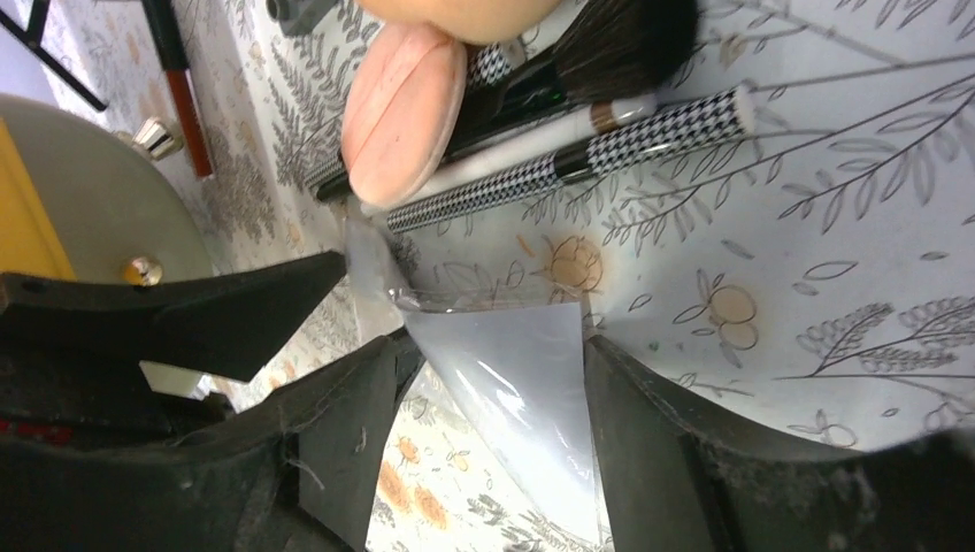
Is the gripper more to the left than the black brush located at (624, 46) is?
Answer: yes
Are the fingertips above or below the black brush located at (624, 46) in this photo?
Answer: below
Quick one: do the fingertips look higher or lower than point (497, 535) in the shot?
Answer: higher
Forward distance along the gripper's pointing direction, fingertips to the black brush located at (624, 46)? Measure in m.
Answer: ~0.022 m
